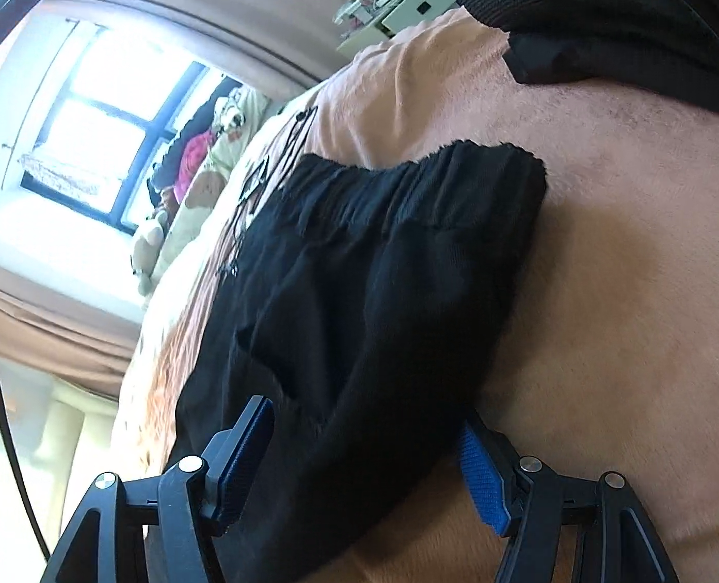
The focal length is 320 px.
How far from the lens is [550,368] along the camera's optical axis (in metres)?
0.09

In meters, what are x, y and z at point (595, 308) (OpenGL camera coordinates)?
(0.077, -0.004, -0.085)

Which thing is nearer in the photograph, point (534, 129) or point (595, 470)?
point (595, 470)

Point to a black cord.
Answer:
[6,435]

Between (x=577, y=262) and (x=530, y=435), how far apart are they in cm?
6.2

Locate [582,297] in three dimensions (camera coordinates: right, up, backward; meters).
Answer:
(0.075, 0.000, -0.090)

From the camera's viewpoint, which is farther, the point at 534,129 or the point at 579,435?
the point at 534,129

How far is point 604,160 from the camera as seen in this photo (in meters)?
0.10

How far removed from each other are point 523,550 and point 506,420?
0.06 m

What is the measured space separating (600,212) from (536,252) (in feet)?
0.10

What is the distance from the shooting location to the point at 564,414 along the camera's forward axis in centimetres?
8.1

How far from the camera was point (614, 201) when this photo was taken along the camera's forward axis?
3.48 inches

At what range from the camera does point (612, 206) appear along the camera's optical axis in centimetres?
8.9

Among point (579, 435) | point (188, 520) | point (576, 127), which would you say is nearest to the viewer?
point (188, 520)

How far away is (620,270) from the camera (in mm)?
82

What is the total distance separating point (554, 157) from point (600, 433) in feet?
0.37

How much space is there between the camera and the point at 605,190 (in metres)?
0.09

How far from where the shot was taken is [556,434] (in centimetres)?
8.1
